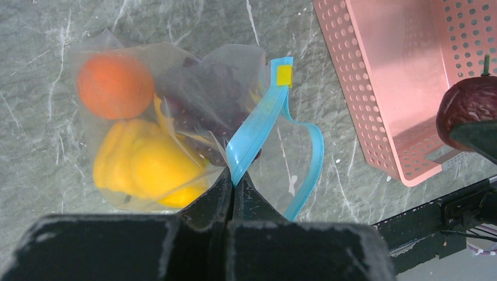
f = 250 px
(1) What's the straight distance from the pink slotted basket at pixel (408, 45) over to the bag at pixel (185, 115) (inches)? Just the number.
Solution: 14.3
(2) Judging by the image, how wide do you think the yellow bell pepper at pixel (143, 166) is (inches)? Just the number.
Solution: 2.6
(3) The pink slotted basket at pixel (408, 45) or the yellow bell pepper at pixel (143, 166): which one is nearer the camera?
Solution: yellow bell pepper
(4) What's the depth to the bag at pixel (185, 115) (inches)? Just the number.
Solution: 11.4
